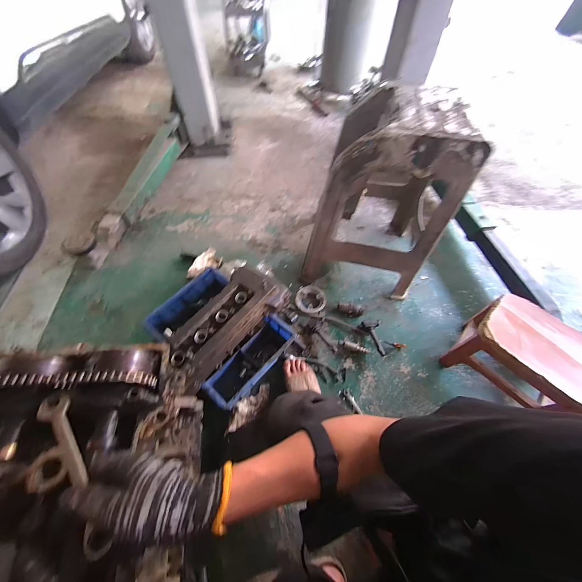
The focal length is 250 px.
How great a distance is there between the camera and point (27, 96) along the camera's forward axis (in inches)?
44.74

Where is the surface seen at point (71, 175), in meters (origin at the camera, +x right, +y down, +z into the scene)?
(-1.284, -0.674, 1.451)

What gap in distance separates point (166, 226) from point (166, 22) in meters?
0.961

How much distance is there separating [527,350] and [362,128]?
854 millimetres

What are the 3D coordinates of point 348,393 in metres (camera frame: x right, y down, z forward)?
(0.195, 0.344, 0.834)

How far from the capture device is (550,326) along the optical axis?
0.748 metres

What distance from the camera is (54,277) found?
101.7 centimetres

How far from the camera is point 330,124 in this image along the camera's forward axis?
182.2 cm

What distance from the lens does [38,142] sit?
1494 mm

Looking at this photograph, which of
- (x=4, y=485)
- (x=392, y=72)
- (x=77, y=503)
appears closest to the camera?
(x=77, y=503)

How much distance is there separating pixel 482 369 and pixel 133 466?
96.7cm

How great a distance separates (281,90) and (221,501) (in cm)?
271.7

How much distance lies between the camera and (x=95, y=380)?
298 mm

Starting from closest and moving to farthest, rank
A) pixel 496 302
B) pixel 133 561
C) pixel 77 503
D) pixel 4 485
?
pixel 77 503 < pixel 4 485 < pixel 133 561 < pixel 496 302

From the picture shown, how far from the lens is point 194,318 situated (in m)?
0.786

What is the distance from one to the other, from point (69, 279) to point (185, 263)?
1.482 feet

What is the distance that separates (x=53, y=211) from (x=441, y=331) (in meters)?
1.895

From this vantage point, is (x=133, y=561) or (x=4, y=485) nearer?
(x=4, y=485)

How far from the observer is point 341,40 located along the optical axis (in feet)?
6.019

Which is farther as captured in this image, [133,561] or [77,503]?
[133,561]

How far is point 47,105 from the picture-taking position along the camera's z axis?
1.231 metres

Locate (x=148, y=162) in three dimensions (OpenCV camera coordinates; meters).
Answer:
(-0.771, -0.693, 1.341)

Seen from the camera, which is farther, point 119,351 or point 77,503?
point 119,351
